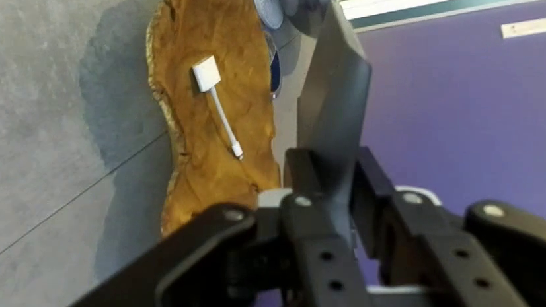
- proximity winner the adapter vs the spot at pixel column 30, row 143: spot at pixel column 30, row 143
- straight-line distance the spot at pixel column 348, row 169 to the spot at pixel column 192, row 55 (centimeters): 32.3
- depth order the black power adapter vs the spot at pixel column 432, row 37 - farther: no black power adapter visible
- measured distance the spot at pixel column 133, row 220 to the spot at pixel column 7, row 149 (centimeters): 12.5
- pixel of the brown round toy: can't see any brown round toy
